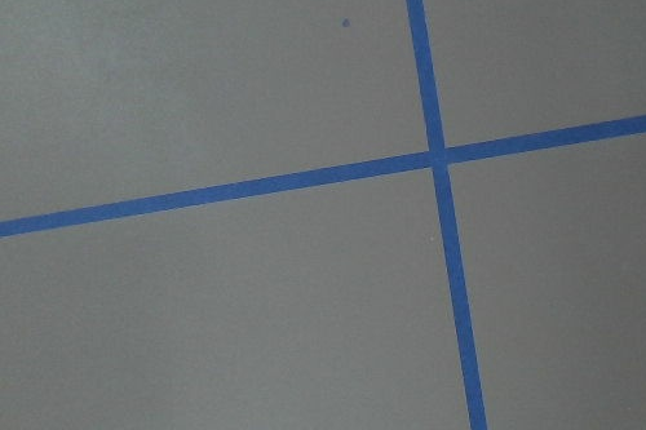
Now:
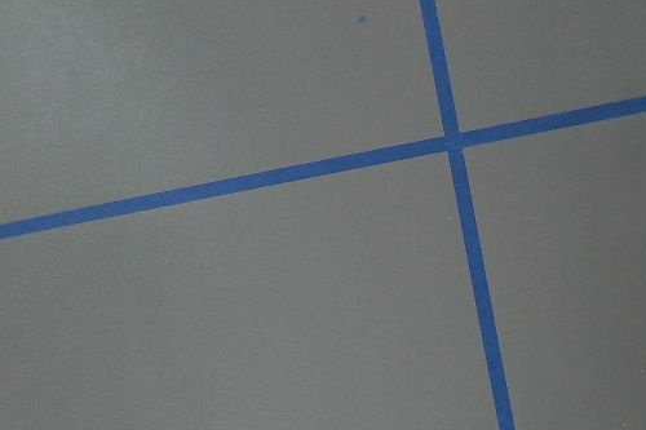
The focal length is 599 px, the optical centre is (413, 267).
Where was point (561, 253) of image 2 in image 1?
[548, 280]
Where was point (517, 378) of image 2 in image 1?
[496, 410]
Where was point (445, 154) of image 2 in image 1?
[429, 170]
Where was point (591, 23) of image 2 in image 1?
[591, 34]
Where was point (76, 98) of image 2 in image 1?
[49, 99]
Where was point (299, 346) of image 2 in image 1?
[271, 366]
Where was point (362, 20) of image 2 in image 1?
[346, 23]
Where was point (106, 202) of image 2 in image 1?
[78, 208]
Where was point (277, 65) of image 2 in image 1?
[255, 69]
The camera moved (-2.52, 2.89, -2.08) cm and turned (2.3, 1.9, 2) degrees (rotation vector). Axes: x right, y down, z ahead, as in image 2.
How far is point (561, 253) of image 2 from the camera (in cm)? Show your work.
Same point in image 1: (548, 280)
Lens distortion: small
Without the rotation = (548, 280) rotated by (-2.3, -1.9, -2) degrees = (528, 300)
Shift in y = 300 - 253 = 47 px
Pixels from centre = 300 - 267 = 33 px
Depth = (focal length · move down - pixels from centre · move ahead) / shift = (599 · 2.89 - 33 · (-2.08)) / 47 = (1731.11 - (-68.64)) / 47 = 1799.75 / 47 = 38.3 cm
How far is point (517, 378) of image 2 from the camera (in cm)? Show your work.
Same point in image 1: (496, 410)
Lens distortion: small
Without the rotation = (496, 410) rotated by (-2.3, -1.9, -2) degrees = (482, 432)
Shift in y = 432 - 378 = 54 px
Pixels from centre = 432 - 267 = 165 px
Depth = (focal length · move down - pixels from centre · move ahead) / shift = (599 · 2.89 - 165 · (-2.08)) / 54 = (1731.11 - (-343.2)) / 54 = 2074.31 / 54 = 38.4 cm
